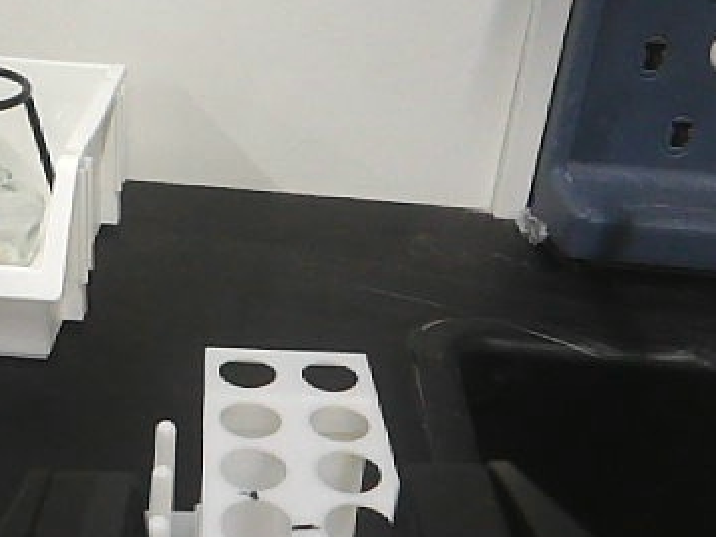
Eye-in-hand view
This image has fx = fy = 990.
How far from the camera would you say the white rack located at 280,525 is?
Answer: 324 millimetres.
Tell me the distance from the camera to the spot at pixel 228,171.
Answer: 797 millimetres.
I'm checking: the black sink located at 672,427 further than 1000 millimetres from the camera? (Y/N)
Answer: N.
